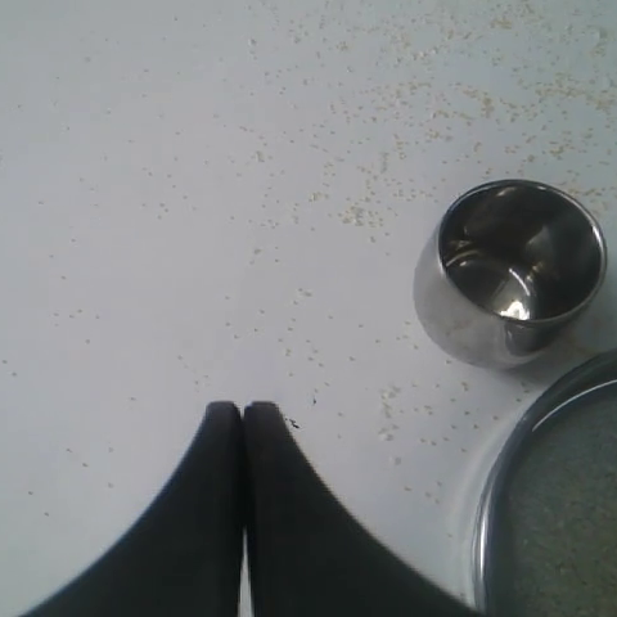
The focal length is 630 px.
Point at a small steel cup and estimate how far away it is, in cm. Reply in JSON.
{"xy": [512, 262], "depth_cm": 32.5}
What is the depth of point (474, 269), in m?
0.332
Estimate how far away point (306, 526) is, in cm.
7.6
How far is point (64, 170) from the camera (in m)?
0.409
